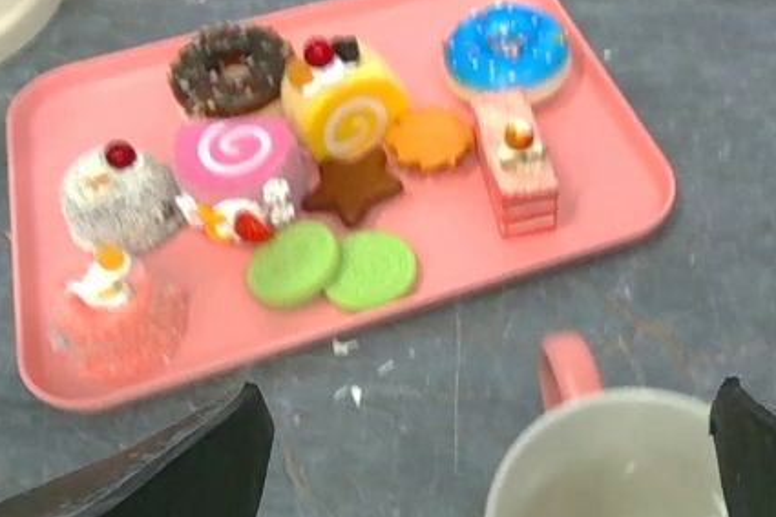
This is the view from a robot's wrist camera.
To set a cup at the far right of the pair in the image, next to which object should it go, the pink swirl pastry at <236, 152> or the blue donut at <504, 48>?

the blue donut

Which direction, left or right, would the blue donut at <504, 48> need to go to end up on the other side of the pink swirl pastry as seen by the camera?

left

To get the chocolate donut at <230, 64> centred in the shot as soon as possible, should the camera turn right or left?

left

